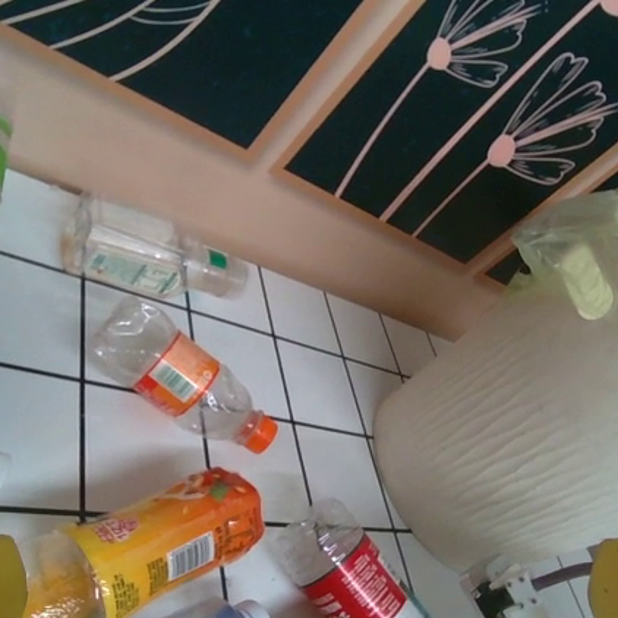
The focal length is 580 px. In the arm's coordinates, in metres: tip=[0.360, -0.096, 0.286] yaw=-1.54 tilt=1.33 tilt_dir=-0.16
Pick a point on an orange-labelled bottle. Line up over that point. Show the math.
Orange-labelled bottle: pixel (172, 544)
Where the gripper would land: below the image
Offset right in the image ≈ 0.075 m
Offset up in the image ≈ 0.117 m
Image right, in the arm's axes = (cos(yaw), sin(yaw)) = (cos(-1.54), sin(-1.54)) = (0.031, -1.000)
Image up, in the arm's axes = (-sin(yaw), cos(yaw)) = (1.000, 0.031)
Move = offset right × image right + offset up × image up = 0.075 × (0.031, -1.000) + 0.117 × (1.000, 0.031) = (0.119, -0.071) m
Goal = tip + move = (0.360, -0.096) + (0.119, -0.071) = (0.479, -0.167) m
Length of the move = √(0.119² + (-0.071)²) = 0.139 m
Lined up to begin with (within 0.02 m)? 0.139 ≥ 0.02, so no
